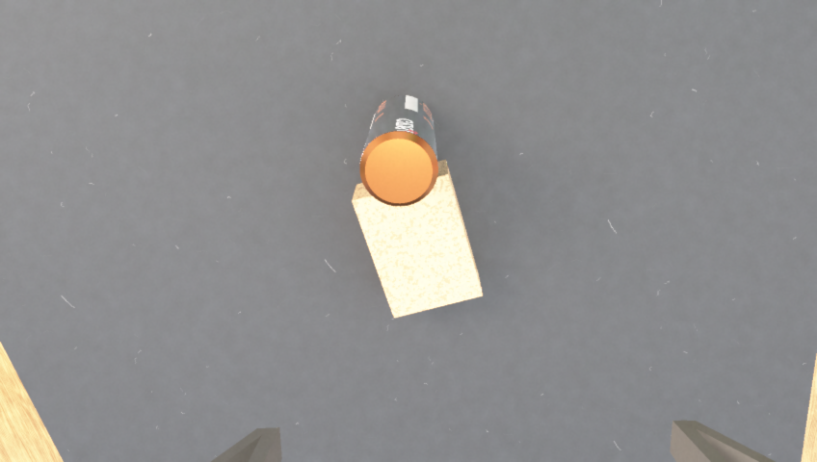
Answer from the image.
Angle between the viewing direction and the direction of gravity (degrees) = 24
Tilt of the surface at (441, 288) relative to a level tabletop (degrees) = 0
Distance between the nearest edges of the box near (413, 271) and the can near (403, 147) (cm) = 1.4
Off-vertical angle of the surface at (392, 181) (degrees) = 90
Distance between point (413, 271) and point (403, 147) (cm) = 16.6
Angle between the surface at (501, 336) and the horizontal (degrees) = 0
